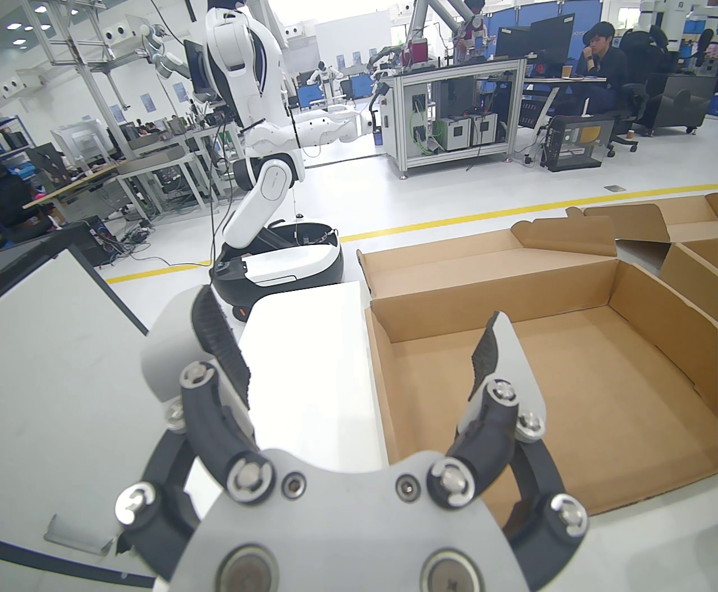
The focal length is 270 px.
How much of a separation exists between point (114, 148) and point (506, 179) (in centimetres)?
453.9

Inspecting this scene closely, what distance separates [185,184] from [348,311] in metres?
4.053

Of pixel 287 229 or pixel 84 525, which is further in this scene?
pixel 287 229

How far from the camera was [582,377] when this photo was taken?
0.268 m

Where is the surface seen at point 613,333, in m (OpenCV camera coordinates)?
(0.309, 0.040, 0.297)

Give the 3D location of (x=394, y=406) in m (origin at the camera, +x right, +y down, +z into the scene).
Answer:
(0.038, 0.091, 0.228)

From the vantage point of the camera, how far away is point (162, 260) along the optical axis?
2.439 metres

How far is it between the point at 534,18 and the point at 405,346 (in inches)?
149.98

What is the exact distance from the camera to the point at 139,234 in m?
2.983

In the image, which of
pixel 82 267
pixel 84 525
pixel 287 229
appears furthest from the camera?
pixel 287 229

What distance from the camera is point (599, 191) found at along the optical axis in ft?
6.597

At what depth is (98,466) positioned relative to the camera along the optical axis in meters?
0.369

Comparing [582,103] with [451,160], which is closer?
[582,103]

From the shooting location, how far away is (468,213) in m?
2.098

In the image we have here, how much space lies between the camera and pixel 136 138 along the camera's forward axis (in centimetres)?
327.2

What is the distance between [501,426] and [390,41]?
570.9cm

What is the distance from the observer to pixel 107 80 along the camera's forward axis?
3280 mm

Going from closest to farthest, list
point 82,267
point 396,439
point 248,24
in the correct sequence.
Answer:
point 396,439 → point 82,267 → point 248,24

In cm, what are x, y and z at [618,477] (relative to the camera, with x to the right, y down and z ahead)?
(21.9, 14.5, 19.6)

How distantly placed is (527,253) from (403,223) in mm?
1819

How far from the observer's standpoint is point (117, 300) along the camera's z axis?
467 mm

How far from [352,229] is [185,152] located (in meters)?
2.303

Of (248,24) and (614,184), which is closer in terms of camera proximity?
(248,24)
